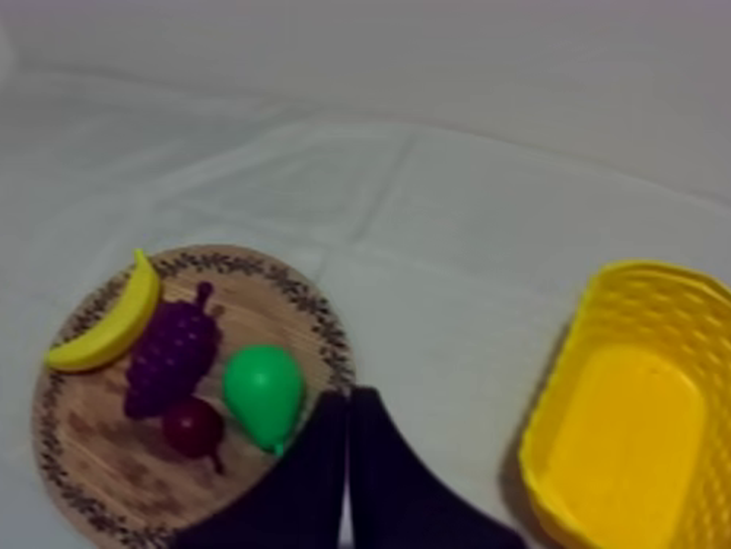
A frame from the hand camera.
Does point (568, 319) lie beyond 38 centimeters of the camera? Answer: yes
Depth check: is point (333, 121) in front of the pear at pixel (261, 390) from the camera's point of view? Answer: no
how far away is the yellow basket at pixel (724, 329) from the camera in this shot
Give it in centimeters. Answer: 39.7
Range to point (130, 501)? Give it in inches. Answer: 16.4
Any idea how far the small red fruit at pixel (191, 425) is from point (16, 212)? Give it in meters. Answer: 0.427
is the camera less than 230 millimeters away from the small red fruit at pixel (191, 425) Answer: no
